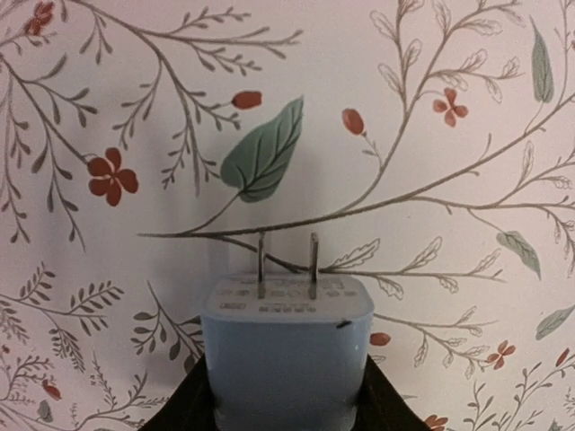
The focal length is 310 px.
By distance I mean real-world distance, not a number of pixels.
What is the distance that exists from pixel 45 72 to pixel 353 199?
0.385 feet

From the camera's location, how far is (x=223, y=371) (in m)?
0.065

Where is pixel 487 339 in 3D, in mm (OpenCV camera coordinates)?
(81, 52, 97)

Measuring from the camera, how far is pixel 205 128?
8.5cm

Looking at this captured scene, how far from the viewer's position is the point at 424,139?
0.279ft

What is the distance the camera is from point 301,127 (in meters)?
0.085

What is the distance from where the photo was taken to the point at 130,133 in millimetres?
84

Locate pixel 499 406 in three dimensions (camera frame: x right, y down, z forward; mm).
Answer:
(106, 97, 104)

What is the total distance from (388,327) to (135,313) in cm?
8.7

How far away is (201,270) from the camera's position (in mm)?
91

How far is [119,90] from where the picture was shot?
8.2 cm

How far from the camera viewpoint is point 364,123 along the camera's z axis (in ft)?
0.276

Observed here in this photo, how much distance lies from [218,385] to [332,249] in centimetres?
5.0

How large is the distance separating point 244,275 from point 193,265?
0.016m

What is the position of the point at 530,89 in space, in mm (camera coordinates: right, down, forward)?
(90, -45, 81)

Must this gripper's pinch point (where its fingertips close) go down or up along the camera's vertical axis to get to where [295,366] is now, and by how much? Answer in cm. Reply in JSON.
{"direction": "up", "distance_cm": 1.7}

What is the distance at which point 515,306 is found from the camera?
95 millimetres

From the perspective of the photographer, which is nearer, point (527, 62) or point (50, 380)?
point (527, 62)

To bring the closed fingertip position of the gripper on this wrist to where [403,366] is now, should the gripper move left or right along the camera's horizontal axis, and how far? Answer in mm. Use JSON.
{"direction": "right", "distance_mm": 44}

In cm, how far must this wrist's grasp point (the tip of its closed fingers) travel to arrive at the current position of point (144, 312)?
5.2

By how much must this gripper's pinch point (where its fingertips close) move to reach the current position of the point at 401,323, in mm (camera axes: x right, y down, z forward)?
(39, -14, 2)

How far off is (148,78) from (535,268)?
0.155 metres

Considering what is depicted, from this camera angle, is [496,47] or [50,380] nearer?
[496,47]

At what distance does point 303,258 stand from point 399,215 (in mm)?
32
